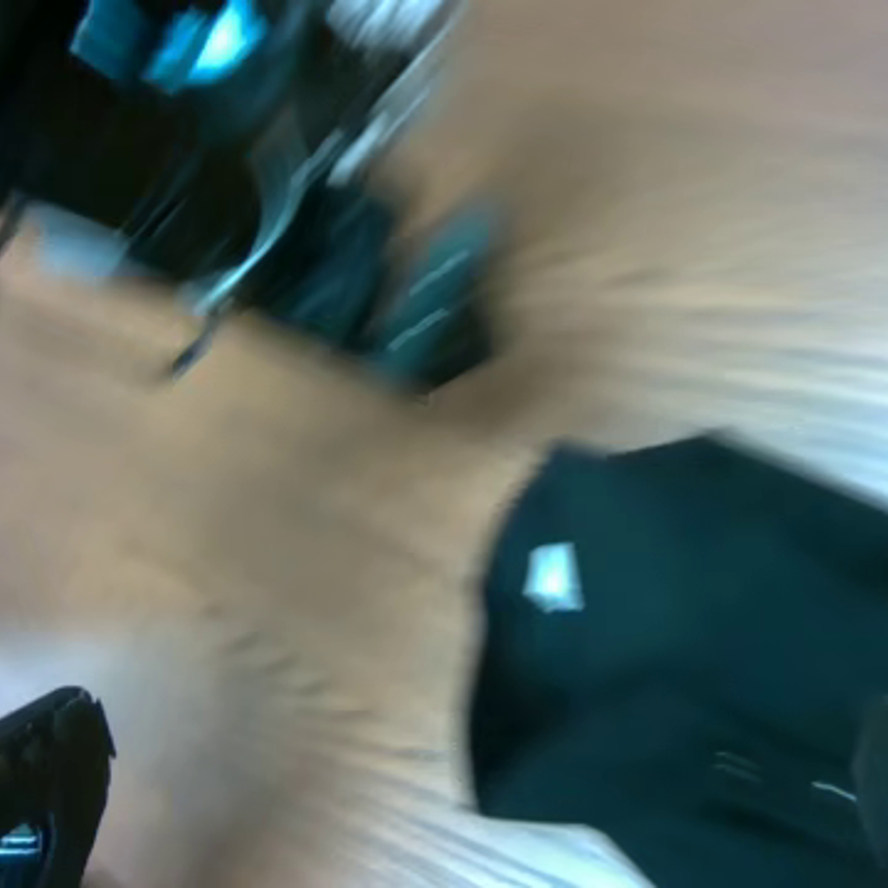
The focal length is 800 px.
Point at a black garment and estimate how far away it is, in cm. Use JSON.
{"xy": [677, 689], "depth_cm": 37.3}
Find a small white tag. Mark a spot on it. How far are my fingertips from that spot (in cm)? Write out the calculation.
Where the fingertips would meet: pixel (479, 734), depth: about 9.5 cm
Small white tag: pixel (551, 590), depth: about 41.5 cm
Ahead = object depth - fingertip depth = 41.5 - 9.5 = 32.0 cm
Right of the fingertips: about 3.6 cm
Down from the fingertips: about 4.3 cm
Total distance = sqrt(ahead^2 + right^2 + down^2) = sqrt(32.0^2 + 3.6^2 + 4.3^2) = 32.5 cm
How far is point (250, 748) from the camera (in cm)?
48.3
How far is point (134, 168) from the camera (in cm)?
23.0
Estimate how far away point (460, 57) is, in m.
0.518
